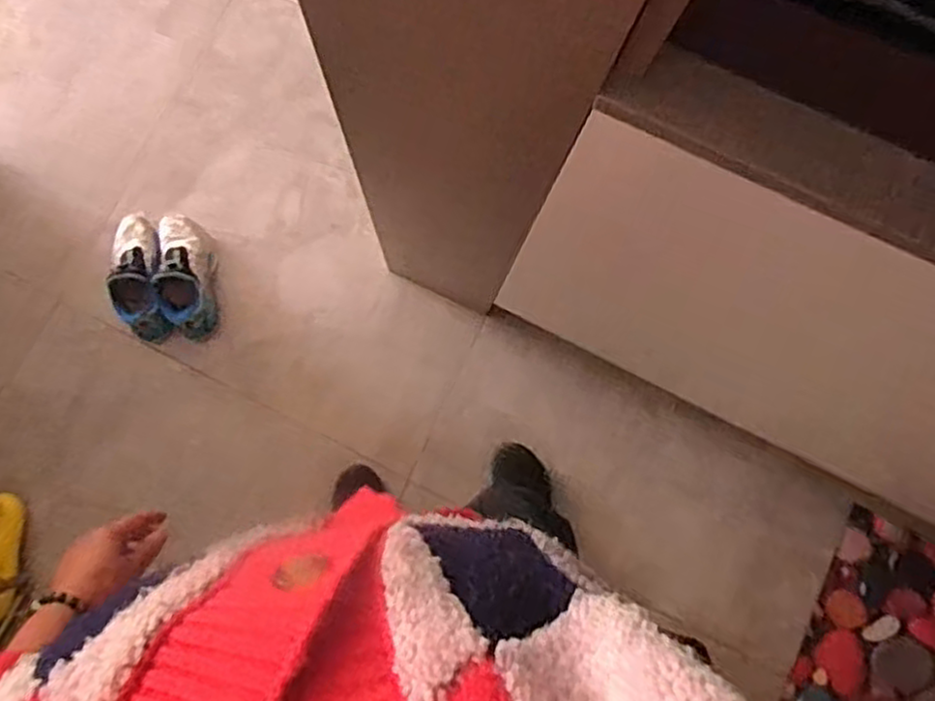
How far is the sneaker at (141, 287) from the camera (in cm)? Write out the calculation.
Opposite edges: (128, 215), (148, 342)
Real span parallel to the image plane ≈ 25.3 cm
Span in pixels = √((148 - 128)² + (342 - 215)²) = 129 px
Focal length ≈ 710 px
Distance from the camera = focal length · real span / span in pixels = 710 · 25.3 / 129 = 139.2 cm
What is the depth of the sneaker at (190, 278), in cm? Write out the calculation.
Opposite edges: (178, 215), (190, 340)
Real span parallel to the image plane ≈ 24.6 cm
Span in pixels = √((190 - 178)² + (340 - 215)²) = 126 px
Distance from the camera = focal length · real span / span in pixels = 710 · 24.6 / 126 = 138.6 cm
